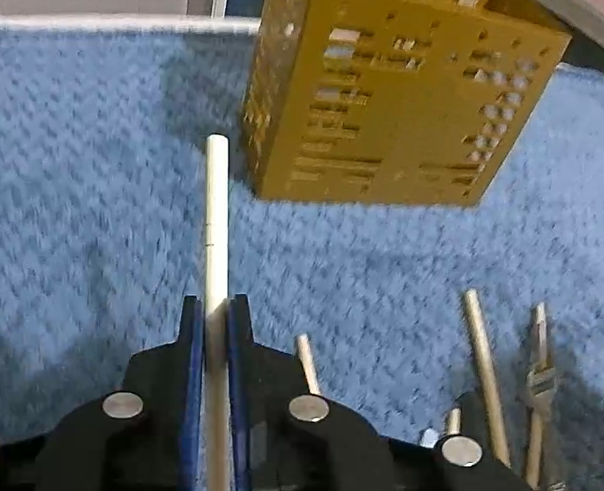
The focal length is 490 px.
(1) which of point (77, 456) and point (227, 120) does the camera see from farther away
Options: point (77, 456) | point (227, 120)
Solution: point (227, 120)
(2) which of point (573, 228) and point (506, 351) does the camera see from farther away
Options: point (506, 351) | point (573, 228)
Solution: point (573, 228)
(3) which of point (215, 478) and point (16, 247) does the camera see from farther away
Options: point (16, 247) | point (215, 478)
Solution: point (16, 247)
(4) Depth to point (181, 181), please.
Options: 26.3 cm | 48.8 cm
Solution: 26.3 cm
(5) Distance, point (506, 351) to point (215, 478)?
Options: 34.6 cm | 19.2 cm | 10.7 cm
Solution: 19.2 cm
